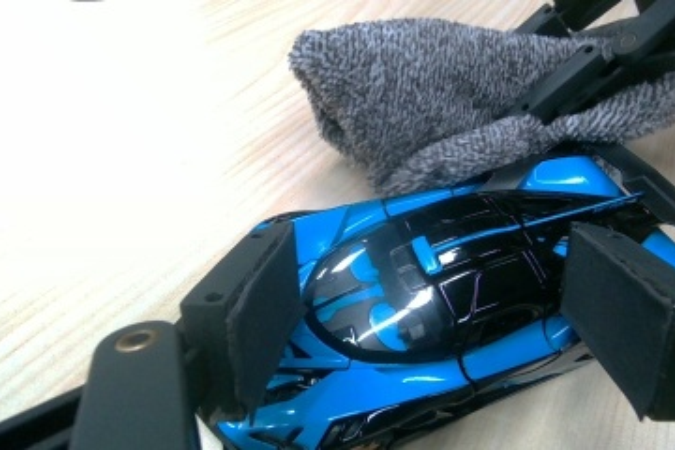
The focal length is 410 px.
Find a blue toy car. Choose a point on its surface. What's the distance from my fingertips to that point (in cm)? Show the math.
Where the fingertips would meet: pixel (426, 252), depth ≈ 11.4 cm
Blue toy car: pixel (432, 330), depth ≈ 9.6 cm
Forward = object depth - fingertip depth = 9.6 - 11.4 = -1.8 cm
Right of the fingertips ≈ 0.0 cm
Down from the fingertips ≈ 1.7 cm
Total distance = √(forward² + right² + down²) = √((-1.8)² + 0.0² + 1.7²) = 2.5 cm
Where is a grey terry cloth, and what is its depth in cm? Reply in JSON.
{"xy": [413, 79], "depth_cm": 12.8}
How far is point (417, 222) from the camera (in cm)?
11.4
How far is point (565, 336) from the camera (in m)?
0.102
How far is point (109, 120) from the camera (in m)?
0.179
